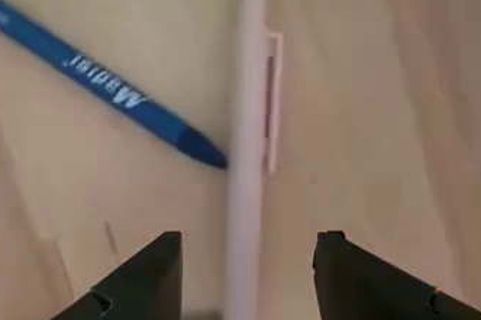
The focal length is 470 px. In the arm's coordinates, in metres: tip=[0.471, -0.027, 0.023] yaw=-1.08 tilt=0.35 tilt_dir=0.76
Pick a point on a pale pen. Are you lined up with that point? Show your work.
Pale pen: pixel (249, 181)
Going straight down, the gripper lands at: (255, 233)
Offset right in the image ≈ -0.001 m
Offset up in the image ≈ 0.014 m
Image right, in the arm's axes = (cos(yaw), sin(yaw)) = (cos(-1.08), sin(-1.08)) = (0.471, -0.882)
Image up, in the arm's axes = (-sin(yaw), cos(yaw)) = (0.882, 0.471)
Move = offset right × image right + offset up × image up = -0.001 × (0.471, -0.882) + 0.014 × (0.882, 0.471) = (0.012, 0.007) m
Target = tip + move = (0.471, -0.027) + (0.012, 0.007) = (0.483, -0.020) m
Length of the move = √(0.012² + 0.007²) = 0.014 m
Lined up (within 0.02 m)? 0.014 < 0.02, so yes
